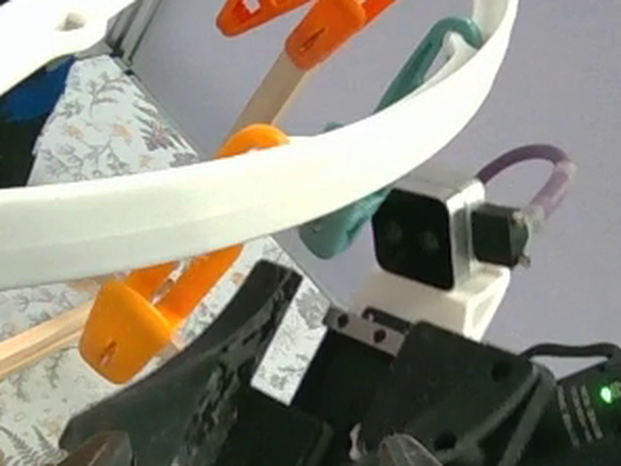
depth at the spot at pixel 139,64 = 110cm.
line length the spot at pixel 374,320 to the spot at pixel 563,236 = 55cm.
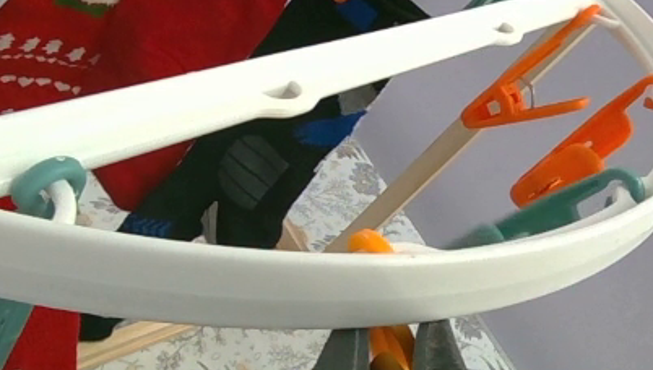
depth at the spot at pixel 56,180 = 12cm.
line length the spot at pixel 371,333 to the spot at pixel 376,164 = 88cm.
